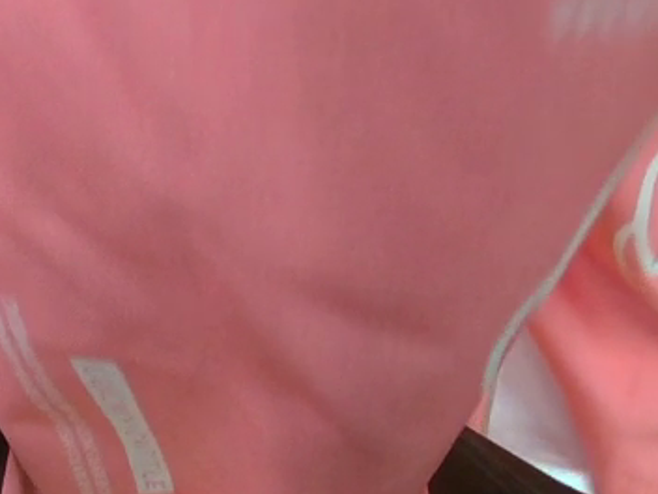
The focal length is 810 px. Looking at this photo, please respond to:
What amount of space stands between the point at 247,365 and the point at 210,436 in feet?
0.053

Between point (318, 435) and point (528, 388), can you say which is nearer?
point (318, 435)

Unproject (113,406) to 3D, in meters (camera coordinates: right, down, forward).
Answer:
(-0.030, 0.022, 0.106)

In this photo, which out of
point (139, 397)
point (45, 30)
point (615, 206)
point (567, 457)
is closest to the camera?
point (45, 30)

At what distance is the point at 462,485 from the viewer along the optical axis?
0.417ft

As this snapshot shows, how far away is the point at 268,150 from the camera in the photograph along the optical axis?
8.2cm

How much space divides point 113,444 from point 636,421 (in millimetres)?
114

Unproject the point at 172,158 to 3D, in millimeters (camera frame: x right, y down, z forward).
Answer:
(-16, -9, 82)

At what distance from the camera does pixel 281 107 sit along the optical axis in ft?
0.261

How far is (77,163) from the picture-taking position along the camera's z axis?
0.083m

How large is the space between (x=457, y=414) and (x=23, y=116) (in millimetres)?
68

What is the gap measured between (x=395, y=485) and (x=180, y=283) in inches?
1.85

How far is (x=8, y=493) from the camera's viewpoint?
0.126 m

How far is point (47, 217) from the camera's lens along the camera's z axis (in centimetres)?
8.8

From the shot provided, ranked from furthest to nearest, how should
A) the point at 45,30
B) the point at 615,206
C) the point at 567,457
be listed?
the point at 567,457 > the point at 615,206 > the point at 45,30

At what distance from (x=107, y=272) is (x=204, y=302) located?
1.2 cm

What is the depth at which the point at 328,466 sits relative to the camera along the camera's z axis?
4.30 inches

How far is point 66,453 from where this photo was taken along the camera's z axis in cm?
11.4

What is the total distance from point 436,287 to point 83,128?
43mm

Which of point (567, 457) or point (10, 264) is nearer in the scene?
point (10, 264)

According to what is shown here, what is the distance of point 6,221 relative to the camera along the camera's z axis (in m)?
0.089

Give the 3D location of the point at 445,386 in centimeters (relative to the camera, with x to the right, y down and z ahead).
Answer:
(1.5, 1.8, 10.6)

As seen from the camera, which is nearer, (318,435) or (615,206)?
(318,435)
